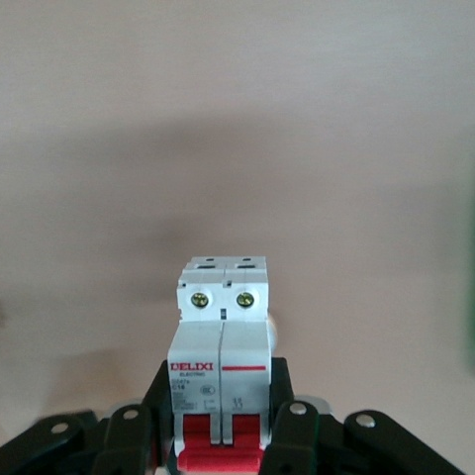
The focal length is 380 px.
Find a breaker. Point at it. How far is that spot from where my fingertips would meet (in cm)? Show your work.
Where the fingertips would meet: pixel (223, 378), depth ≈ 16.4 cm
Breaker: pixel (221, 350), depth ≈ 13.7 cm
Forward = object depth − fingertip depth = 13.7 − 16.4 = -2.7 cm
Right of the fingertips ≈ 0.1 cm
Down from the fingertips ≈ -2.0 cm
Straight-line distance = √(forward² + right² + down²) = √((-2.7)² + 0.1² + (-2.0)²) = 3.4 cm
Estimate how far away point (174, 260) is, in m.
0.36
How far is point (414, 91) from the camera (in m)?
0.30
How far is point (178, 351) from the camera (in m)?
0.14
